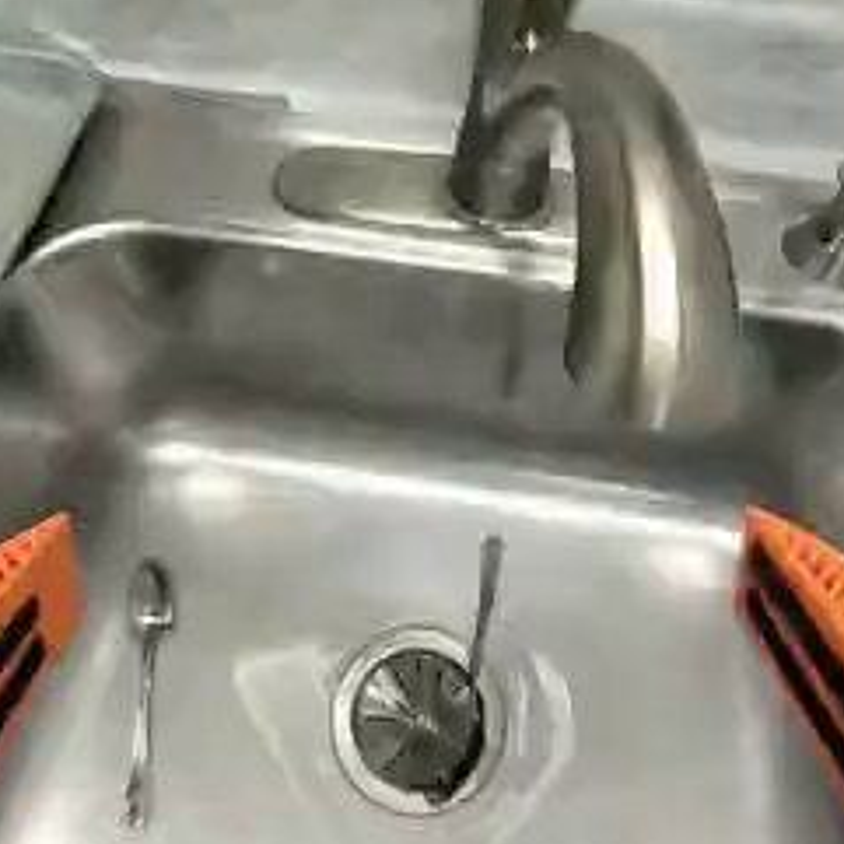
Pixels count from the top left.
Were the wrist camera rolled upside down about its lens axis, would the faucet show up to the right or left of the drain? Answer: left
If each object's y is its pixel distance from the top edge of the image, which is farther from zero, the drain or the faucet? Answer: the drain
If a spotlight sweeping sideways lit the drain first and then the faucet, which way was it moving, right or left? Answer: right
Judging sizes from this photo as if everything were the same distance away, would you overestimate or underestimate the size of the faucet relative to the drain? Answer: overestimate
